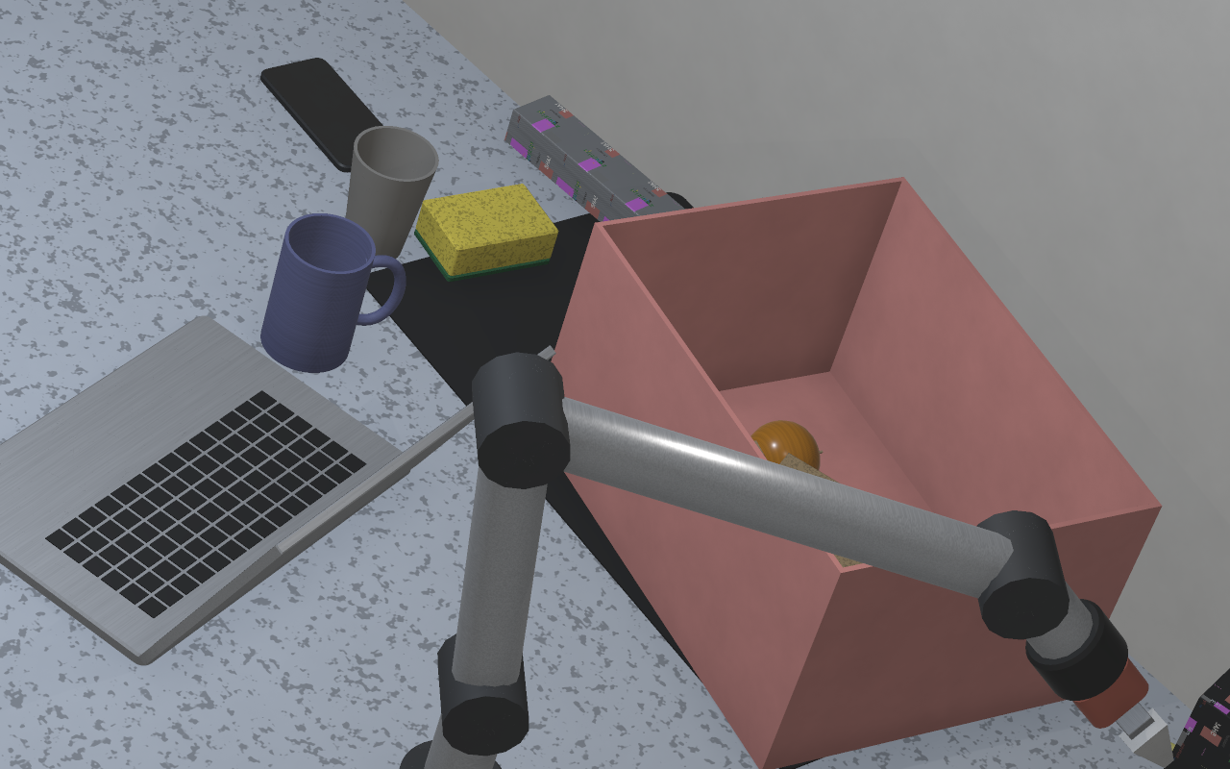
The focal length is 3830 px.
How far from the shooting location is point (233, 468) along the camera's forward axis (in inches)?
119.70

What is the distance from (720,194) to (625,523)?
86.5 cm

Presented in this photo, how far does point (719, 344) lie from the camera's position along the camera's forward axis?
10.581 feet

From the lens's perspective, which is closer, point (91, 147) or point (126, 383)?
point (126, 383)

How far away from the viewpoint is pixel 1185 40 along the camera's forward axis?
3369 mm

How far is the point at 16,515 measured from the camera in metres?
2.944

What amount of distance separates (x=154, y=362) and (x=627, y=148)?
3.153ft

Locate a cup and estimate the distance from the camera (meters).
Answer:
(389, 184), 3.222 meters

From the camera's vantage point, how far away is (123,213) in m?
3.259

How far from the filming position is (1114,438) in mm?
3584

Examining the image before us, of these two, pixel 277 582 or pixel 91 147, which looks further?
pixel 91 147

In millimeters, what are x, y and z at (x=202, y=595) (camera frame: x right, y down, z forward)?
(-316, 161, 2929)

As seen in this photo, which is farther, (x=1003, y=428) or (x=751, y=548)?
(x=1003, y=428)

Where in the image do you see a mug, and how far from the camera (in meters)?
(323, 292), 3.109 meters

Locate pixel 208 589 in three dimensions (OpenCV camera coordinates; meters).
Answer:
(-0.312, 0.157, 2.935)

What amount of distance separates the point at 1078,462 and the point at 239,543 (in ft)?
2.182

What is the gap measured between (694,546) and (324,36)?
766mm

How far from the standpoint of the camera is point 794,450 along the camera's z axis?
123.78 inches

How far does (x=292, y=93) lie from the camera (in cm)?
342.6
